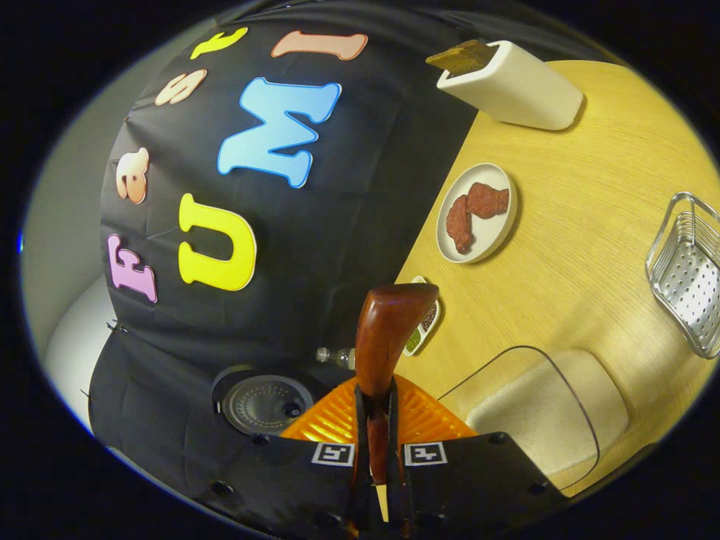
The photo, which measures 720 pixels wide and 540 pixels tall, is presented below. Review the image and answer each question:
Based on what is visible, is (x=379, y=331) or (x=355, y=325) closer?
(x=379, y=331)

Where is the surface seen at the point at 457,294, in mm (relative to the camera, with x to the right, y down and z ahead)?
(180, 51, 420)

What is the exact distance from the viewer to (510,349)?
26.0 cm

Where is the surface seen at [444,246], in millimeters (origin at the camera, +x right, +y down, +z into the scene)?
(170, -55, 465)

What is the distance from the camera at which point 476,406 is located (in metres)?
0.265

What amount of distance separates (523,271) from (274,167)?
66.8 centimetres

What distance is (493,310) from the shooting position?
1.049 feet

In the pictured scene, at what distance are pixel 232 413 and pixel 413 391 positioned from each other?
46.0cm

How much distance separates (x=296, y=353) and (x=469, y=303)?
0.758 metres

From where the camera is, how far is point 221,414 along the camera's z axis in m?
0.335

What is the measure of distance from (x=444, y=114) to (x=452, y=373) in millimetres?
750

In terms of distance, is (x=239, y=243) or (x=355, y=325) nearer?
(x=239, y=243)

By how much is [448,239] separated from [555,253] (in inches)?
9.93

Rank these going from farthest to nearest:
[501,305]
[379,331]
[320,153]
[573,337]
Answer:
[320,153]
[501,305]
[573,337]
[379,331]

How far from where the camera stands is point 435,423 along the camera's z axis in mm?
77

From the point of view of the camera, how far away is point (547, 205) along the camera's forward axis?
24.9cm

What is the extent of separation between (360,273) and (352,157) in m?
0.401

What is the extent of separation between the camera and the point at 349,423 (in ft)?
0.267

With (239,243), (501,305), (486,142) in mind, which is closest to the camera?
(501,305)

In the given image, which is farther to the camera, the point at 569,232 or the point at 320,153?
the point at 320,153

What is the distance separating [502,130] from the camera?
0.348 meters

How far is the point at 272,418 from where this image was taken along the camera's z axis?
0.403m

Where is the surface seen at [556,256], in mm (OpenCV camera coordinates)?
(243, -20, 226)
